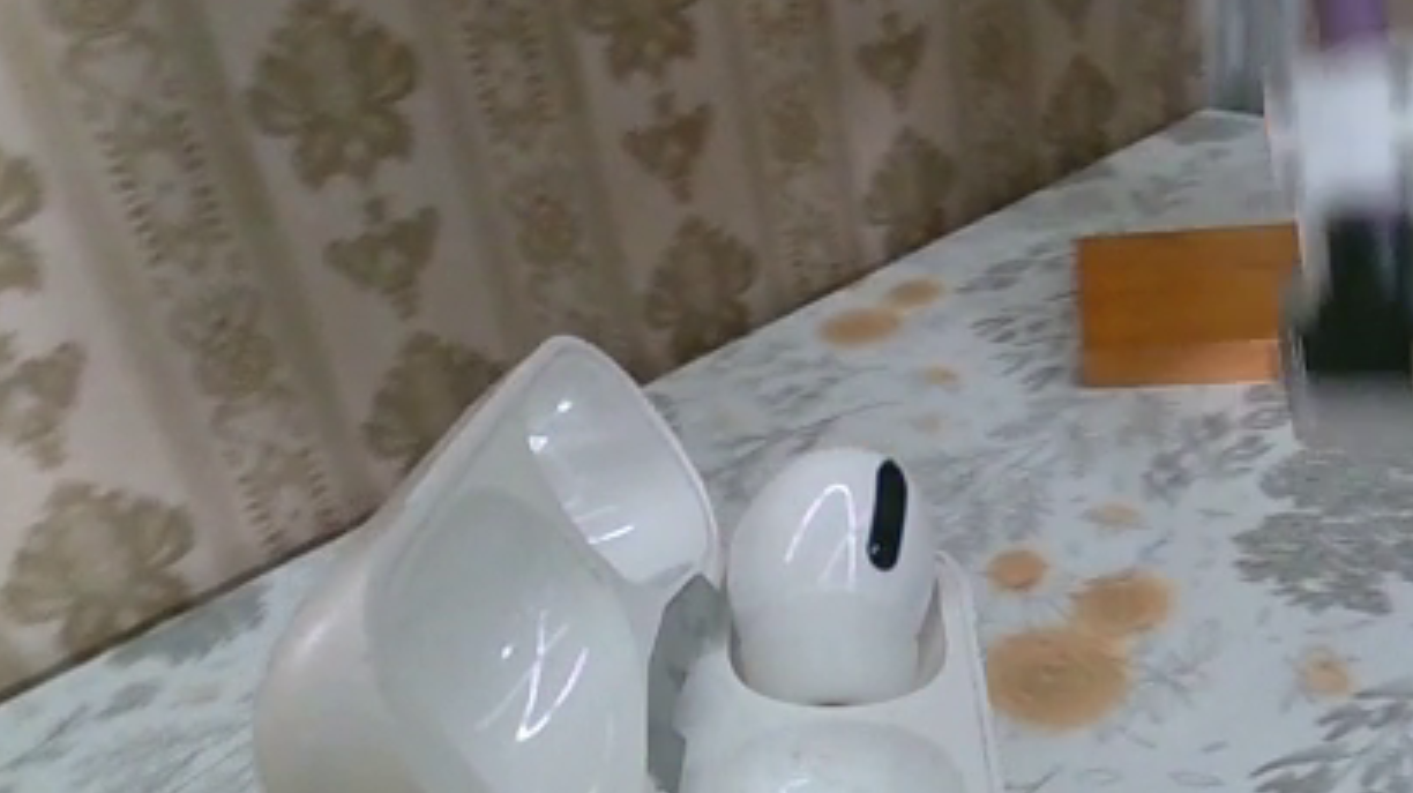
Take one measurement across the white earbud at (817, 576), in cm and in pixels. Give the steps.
Real span: about 1.5 cm
Edge pixels: (729, 576), (936, 576)
Apparent span = 936 - 729 = 207 px
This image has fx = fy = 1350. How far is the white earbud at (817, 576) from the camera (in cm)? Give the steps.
Depth = focal length * real span / apparent span = 1350 * 1.5 / 207 = 9.8 cm
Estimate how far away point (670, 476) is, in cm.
10.4
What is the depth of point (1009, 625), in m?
0.43
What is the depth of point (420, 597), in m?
0.06
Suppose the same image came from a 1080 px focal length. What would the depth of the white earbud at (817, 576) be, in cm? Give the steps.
Depth = focal length * real span / apparent span = 1080 * 1.5 / 207 = 7.8 cm
